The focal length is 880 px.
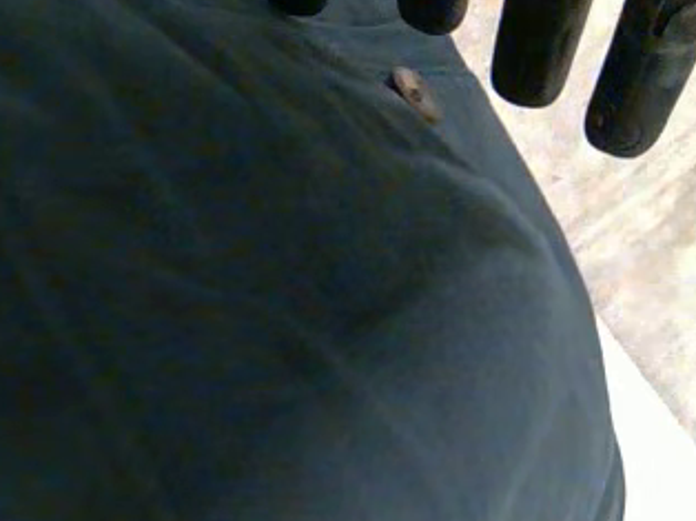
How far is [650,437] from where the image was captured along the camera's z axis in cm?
49.3

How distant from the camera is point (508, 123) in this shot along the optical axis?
0.712 meters

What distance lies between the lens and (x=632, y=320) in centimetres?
64.1

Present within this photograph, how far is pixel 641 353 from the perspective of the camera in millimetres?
634

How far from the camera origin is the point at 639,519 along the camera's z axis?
1.177 ft
